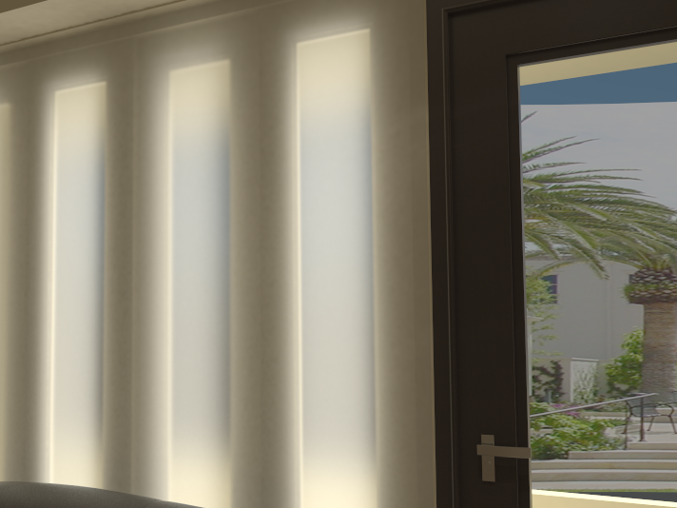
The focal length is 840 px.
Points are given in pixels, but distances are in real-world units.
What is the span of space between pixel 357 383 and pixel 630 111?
1104 millimetres

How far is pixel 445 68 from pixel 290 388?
1098mm

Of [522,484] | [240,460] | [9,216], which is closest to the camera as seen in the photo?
[522,484]

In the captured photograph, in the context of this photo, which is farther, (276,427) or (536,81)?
(276,427)

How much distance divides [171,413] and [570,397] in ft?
4.40

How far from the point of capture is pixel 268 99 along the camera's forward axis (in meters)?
2.80

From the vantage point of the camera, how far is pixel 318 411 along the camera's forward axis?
8.63 ft

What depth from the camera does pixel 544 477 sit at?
7.79 ft

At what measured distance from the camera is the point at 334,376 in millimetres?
2614

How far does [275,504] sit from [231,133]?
123 centimetres

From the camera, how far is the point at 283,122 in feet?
9.07

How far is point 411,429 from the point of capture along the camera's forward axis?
8.15ft

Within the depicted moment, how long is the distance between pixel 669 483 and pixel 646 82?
1.07m

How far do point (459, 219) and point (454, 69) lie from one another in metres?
0.45

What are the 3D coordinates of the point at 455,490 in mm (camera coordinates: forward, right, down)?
(2426, 336, 678)

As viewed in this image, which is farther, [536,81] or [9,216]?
[9,216]

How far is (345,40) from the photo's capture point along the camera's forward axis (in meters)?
2.68

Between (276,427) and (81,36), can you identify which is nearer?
(276,427)

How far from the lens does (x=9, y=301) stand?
3300mm

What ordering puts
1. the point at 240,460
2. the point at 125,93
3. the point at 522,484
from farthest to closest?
the point at 125,93, the point at 240,460, the point at 522,484

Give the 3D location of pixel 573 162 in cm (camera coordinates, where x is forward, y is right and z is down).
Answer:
(240, 66, -26)

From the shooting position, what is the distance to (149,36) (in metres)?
3.05

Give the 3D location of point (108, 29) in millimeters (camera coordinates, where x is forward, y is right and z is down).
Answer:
(3151, -864, -846)
